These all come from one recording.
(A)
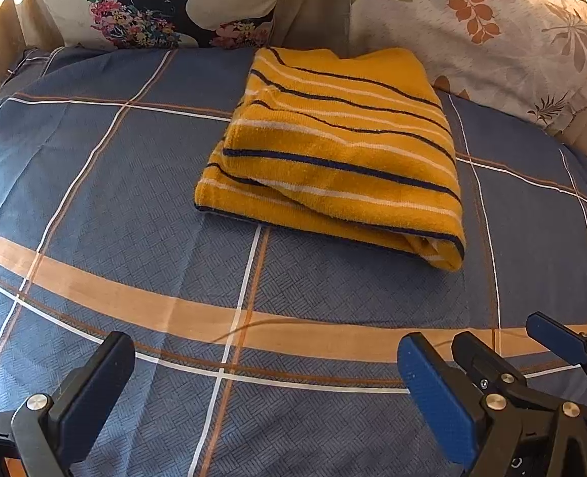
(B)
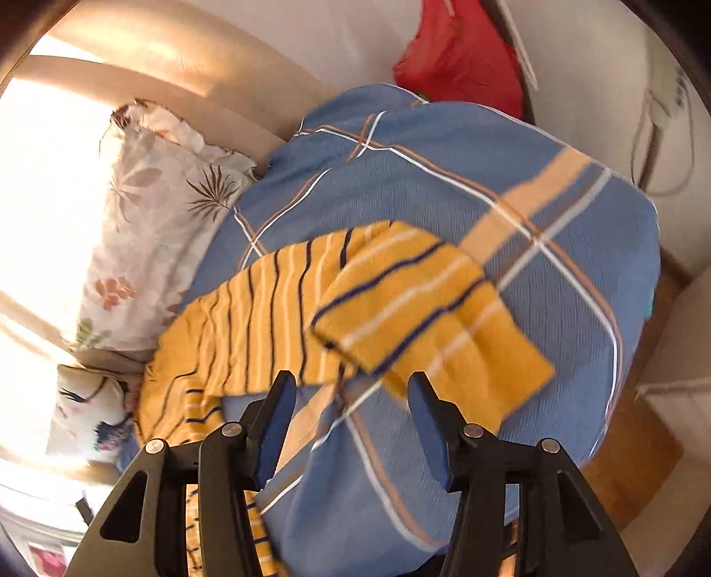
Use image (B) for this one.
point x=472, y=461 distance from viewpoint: 6.2 cm
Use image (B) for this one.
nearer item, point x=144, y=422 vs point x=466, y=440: Point x=466, y=440
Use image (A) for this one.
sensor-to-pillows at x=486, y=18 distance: 26.4 cm
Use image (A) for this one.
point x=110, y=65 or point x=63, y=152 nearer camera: Point x=63, y=152
